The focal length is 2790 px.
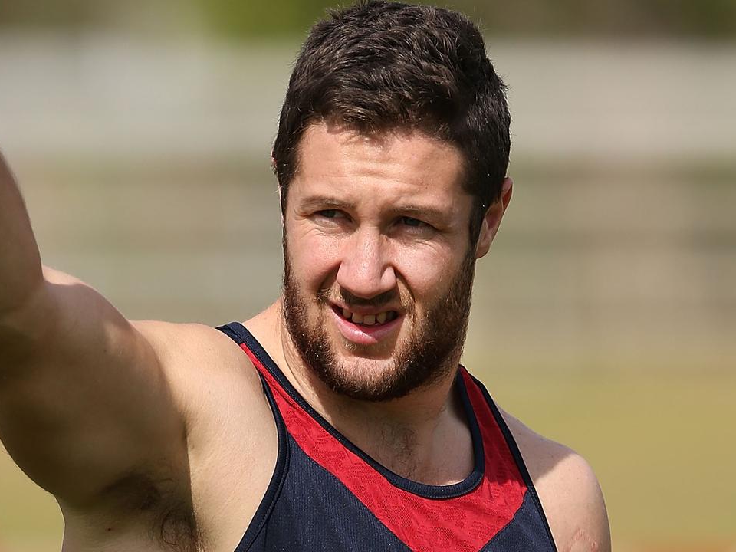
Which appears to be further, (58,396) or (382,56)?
(382,56)

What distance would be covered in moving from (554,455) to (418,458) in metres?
0.78

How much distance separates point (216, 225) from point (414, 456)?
31.9 m

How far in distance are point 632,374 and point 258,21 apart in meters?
21.7

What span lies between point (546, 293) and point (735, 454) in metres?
9.96

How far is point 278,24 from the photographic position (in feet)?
184

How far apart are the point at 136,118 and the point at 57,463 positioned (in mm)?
35564

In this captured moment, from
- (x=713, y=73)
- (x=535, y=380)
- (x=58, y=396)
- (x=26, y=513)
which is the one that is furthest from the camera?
(x=713, y=73)

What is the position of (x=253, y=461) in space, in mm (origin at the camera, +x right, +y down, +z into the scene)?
(-224, 364, 5451)

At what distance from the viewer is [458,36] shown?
256 inches

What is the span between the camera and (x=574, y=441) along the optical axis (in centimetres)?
2782

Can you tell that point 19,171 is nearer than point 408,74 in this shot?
No

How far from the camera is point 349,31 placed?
646 centimetres

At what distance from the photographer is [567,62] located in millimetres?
40721

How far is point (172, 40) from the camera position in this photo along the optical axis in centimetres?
4925

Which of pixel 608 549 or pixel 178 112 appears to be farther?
pixel 178 112

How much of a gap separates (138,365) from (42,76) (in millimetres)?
36584

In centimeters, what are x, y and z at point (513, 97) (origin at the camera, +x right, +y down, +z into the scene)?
(205, -251, 3931)

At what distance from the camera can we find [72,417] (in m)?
4.71

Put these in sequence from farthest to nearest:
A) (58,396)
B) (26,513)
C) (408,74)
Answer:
(26,513) → (408,74) → (58,396)

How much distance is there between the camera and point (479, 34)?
22.3ft

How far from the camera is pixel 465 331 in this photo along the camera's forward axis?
7.00 m

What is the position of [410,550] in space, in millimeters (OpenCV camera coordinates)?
(88, 565, 5751)
